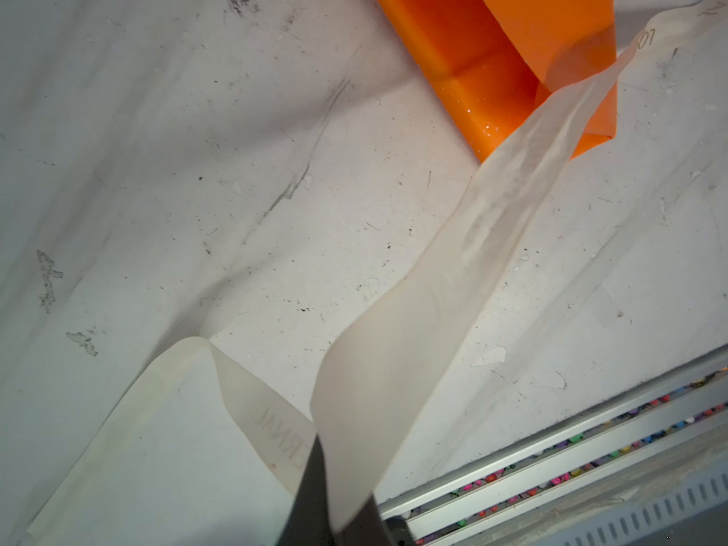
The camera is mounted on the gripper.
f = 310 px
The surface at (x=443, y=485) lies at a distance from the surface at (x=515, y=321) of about 15.4 centimeters.
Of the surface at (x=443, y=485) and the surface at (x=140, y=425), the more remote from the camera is the surface at (x=443, y=485).
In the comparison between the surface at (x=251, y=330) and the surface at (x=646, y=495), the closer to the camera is the surface at (x=251, y=330).
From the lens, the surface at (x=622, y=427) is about 30.0 centimeters away.
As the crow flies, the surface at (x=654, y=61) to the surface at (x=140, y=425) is 49.4 centimeters.
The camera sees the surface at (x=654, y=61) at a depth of 25.1 centimeters.
